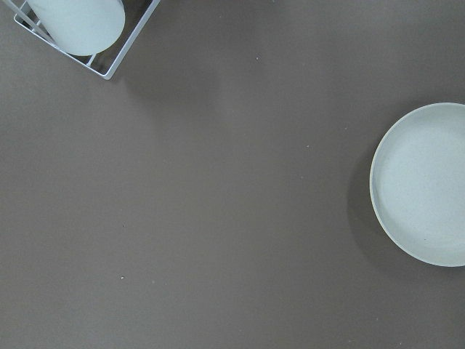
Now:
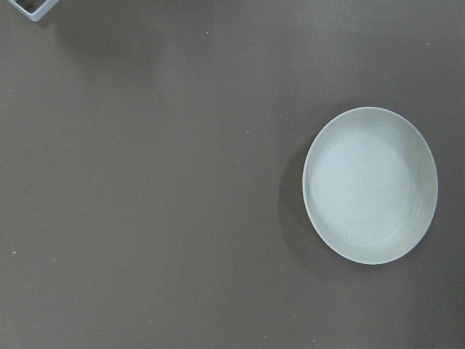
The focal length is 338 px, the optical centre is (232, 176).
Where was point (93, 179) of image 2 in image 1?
[173, 210]
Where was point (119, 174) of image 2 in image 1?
[194, 202]
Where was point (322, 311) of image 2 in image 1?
[405, 316]
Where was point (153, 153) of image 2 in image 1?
[222, 179]
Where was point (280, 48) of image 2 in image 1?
[331, 58]
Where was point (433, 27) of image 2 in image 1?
out of view
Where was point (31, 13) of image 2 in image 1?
[104, 74]
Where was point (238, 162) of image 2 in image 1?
[302, 177]
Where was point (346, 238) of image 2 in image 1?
[424, 241]
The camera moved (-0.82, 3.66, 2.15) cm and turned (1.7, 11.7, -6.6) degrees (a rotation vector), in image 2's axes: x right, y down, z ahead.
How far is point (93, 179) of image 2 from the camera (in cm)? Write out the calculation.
Match in image 1: (173, 210)
Lens distortion: small
Corrected for the turn = (173, 210) rotated by (-1.7, -11.7, 6.6) degrees = (94, 211)
Disparity in y = 211 − 179 = 32 px
Pixels from centre = 211 − 176 = 35 px
Depth = (focal length × move down − pixels from centre × move ahead) ÷ disparity = (338 × 3.66 − 35 × 2.15) ÷ 32 = (1237.08 − 75.25) ÷ 32 = 1161.83 ÷ 32 = 36.3 cm
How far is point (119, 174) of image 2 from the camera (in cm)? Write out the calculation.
Match in image 1: (194, 202)
Lens distortion: small
Corrected for the turn = (194, 202) rotated by (-1.7, -11.7, 6.6) degrees = (118, 205)
Disparity in y = 205 − 174 = 31 px
Pixels from centre = 205 − 176 = 29 px
Depth = (focal length × move down − pixels from centre × move ahead) ÷ disparity = (338 × 3.66 − 29 × 2.15) ÷ 31 = (1237.08 − 62.35) ÷ 31 = 1174.73 ÷ 31 = 37.9 cm
